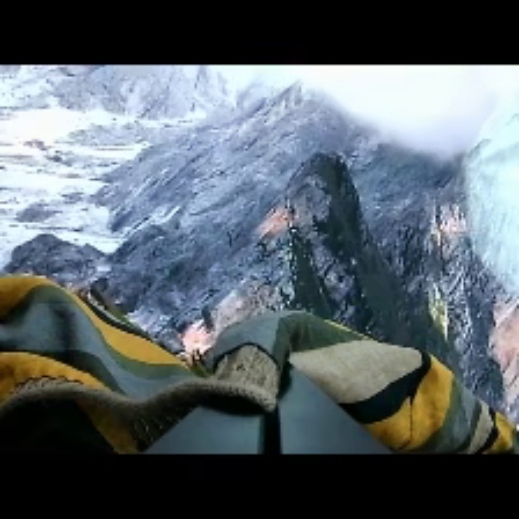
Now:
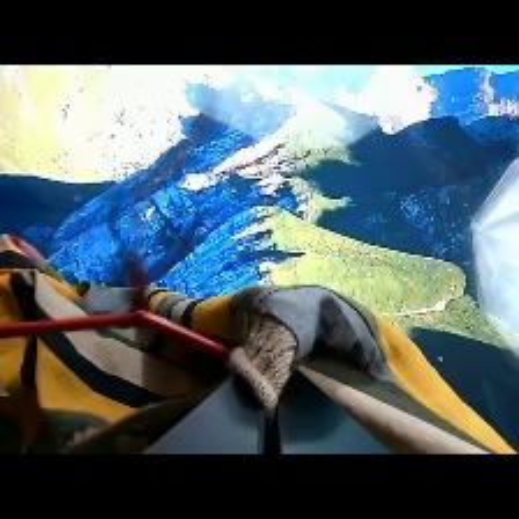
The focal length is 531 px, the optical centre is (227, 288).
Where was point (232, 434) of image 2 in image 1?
on the gripper
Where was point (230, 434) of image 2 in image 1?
on the gripper
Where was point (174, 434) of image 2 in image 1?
on the gripper
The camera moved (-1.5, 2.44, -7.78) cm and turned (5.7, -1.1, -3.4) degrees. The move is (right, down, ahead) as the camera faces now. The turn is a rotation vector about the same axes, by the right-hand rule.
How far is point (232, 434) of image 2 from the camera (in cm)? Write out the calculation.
In image 1: it moves with the camera, so can't triangulate
Depth by eye ≈ 11.0 cm
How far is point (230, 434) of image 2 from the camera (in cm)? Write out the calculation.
In image 1: it moves with the camera, so can't triangulate
Depth by eye ≈ 11.0 cm
